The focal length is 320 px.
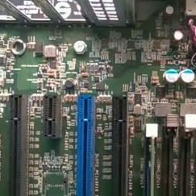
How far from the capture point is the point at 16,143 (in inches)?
7.72

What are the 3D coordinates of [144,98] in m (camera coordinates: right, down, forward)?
(0.028, 0.001, 0.193)

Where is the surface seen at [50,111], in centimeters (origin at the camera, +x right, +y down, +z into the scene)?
(-2.7, 0.8, 19.2)

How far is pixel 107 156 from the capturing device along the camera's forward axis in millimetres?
195

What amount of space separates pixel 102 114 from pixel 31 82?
4.9 cm

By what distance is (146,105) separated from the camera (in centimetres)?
19.3

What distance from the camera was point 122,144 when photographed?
188 millimetres

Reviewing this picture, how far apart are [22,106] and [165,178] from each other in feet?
0.314

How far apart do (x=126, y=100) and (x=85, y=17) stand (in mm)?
53

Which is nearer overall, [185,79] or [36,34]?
[185,79]

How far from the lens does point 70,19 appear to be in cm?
19.3

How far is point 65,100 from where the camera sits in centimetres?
20.0

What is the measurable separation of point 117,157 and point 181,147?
0.039 m

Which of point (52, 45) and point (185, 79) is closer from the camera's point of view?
point (185, 79)

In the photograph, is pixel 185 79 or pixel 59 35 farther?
pixel 59 35

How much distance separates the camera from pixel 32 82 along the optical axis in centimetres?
20.3

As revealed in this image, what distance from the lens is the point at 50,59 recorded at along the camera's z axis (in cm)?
20.2

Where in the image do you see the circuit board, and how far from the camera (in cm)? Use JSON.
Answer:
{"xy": [124, 67], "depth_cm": 19.6}
